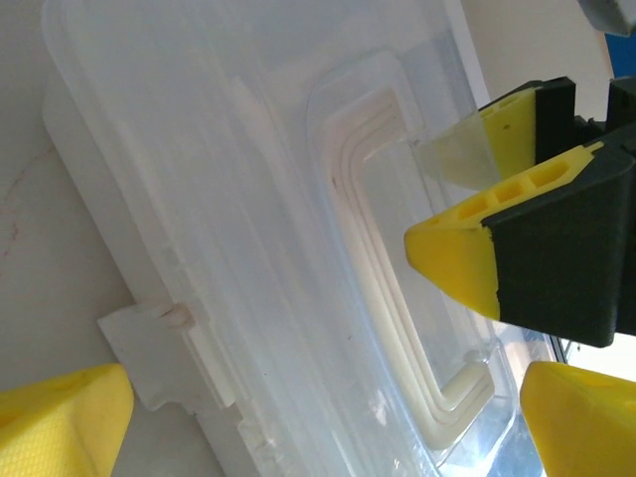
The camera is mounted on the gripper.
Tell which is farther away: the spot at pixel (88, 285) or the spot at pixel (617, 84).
spot at pixel (88, 285)

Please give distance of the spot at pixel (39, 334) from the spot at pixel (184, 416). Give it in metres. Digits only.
0.078

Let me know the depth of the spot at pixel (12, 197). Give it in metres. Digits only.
0.160

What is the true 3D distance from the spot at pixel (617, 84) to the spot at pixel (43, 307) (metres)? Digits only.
0.241

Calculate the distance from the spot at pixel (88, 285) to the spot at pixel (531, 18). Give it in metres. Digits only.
0.637

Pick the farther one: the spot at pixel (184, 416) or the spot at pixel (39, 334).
spot at pixel (184, 416)

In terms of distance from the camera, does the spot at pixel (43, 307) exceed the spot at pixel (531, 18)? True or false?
False

